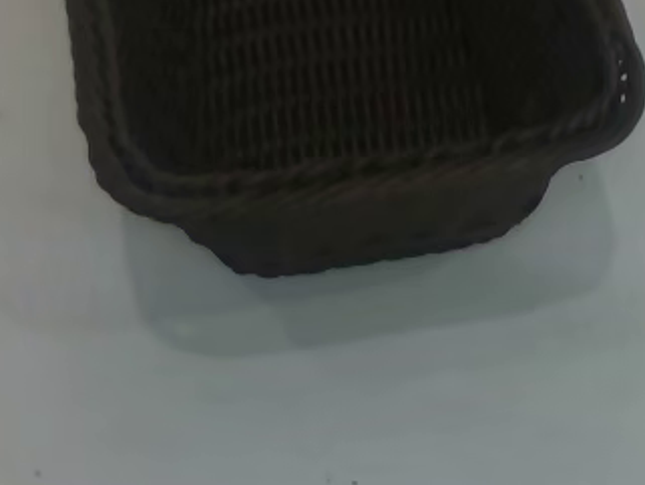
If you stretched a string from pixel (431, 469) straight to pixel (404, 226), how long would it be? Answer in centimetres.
9.2 centimetres
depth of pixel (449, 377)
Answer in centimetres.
47.8 centimetres
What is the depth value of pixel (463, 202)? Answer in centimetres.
44.2 centimetres
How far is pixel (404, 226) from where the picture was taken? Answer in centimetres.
45.7 centimetres
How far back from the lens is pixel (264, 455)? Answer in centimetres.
45.9 centimetres
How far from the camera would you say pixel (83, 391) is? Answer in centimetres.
47.4 centimetres
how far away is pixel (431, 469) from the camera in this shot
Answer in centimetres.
45.5 centimetres
